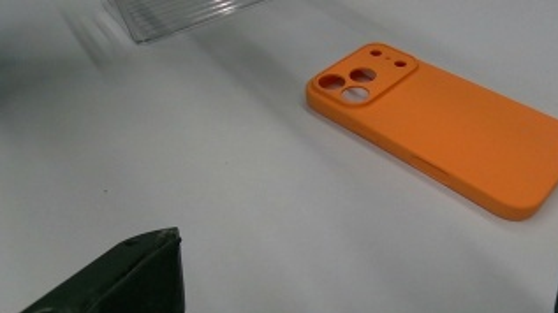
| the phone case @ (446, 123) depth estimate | 211 mm. |
